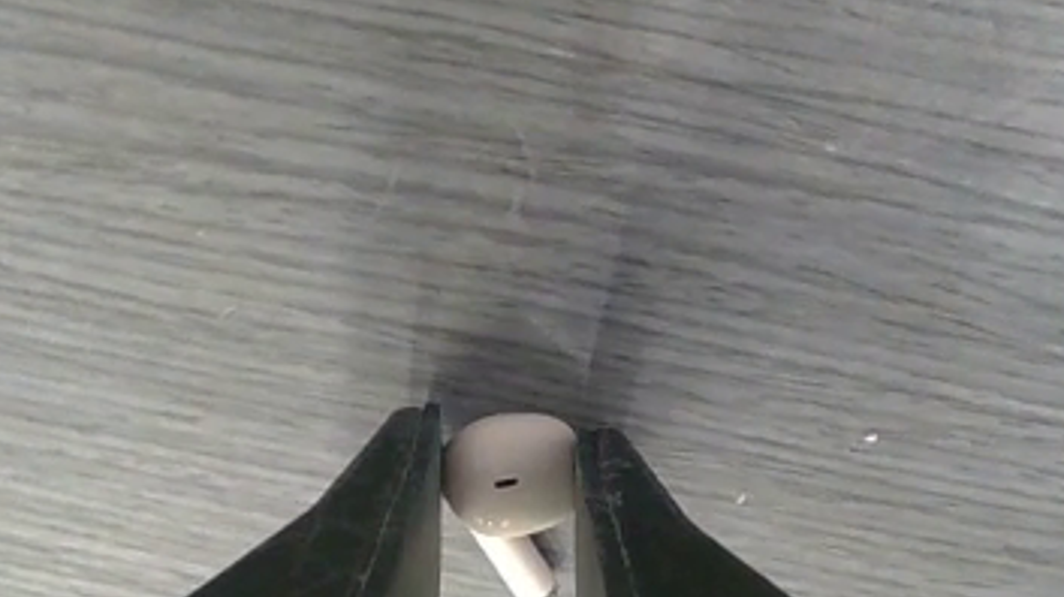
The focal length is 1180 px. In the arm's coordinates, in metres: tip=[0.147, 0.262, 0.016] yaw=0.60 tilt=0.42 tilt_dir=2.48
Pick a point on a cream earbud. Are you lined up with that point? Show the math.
Cream earbud: at (507, 462)
Spot straight below the gripper: (507, 460)
Gap right in the image ≈ 0.001 m
Gap up in the image ≈ 0.001 m
Image right, in the arm's axes = (cos(yaw), sin(yaw)) = (cos(0.60), sin(0.60)) = (0.825, 0.565)
Image up, in the arm's axes = (-sin(yaw), cos(yaw)) = (-0.565, 0.825)
Move = gap right × image right + gap up × image up = 0.001 × (0.825, 0.565) + 0.001 × (-0.565, 0.825) = (0.000, 0.001) m
Goal = tip + move = (0.147, 0.262) + (0.000, 0.001) = (0.147, 0.263) m
Length of the move = √(0.000² + 0.001²) = 0.001 m
Lined up (within 0.02 m)? 0.001 < 0.02, so yes
